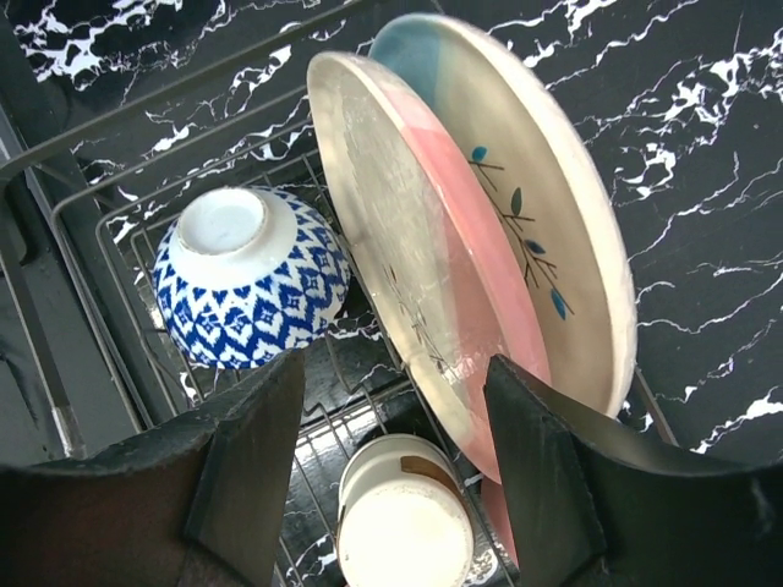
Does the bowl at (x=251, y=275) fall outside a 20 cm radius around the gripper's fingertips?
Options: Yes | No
No
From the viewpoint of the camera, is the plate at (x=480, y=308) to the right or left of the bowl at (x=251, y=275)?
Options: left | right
right
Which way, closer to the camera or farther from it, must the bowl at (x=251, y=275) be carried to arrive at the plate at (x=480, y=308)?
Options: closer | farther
closer
